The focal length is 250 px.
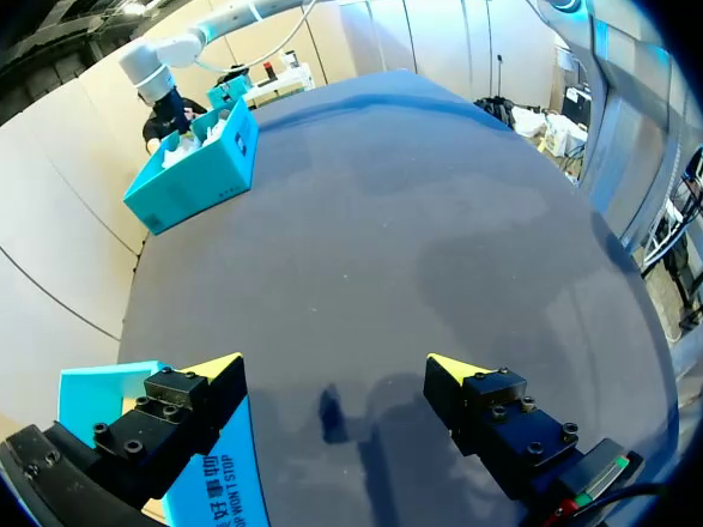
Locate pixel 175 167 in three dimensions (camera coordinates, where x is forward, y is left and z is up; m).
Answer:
(0.394, 0.353, 0.197)

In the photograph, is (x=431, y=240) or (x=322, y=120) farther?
(x=322, y=120)

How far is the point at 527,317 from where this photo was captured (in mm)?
247

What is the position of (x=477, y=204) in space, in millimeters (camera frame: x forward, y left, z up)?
(358, -200, 93)

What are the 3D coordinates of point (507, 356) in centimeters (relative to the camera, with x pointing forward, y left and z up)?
(23.1, -17.5, -10.3)

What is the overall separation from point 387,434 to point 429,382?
157 mm

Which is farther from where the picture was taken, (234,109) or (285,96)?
(285,96)

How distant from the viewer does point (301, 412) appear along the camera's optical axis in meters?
0.241

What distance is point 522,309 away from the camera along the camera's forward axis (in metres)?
0.254

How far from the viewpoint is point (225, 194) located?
1.611 ft

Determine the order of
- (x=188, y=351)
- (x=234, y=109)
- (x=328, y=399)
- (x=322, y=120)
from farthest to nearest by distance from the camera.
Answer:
(x=322, y=120) > (x=234, y=109) > (x=188, y=351) > (x=328, y=399)

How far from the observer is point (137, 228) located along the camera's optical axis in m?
1.691

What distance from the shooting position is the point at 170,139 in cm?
60.7

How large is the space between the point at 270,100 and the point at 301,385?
2.432 metres

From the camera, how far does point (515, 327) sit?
0.245 meters

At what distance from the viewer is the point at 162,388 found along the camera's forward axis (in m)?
0.059

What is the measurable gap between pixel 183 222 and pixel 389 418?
1.897 feet

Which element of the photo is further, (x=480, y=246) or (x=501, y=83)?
(x=501, y=83)

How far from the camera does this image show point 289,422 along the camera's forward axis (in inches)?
9.30

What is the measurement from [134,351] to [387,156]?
62.5 cm

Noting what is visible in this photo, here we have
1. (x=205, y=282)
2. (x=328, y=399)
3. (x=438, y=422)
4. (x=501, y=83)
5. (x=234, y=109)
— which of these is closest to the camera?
(x=438, y=422)

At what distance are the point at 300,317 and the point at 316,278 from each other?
0.195 feet

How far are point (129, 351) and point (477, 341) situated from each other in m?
0.573
